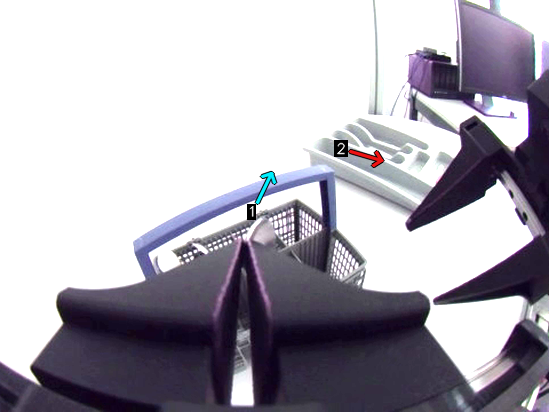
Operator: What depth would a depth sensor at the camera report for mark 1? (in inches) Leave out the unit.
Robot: 25.8
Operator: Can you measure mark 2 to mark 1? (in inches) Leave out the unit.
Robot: 10.8
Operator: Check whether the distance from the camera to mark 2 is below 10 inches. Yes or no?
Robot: no
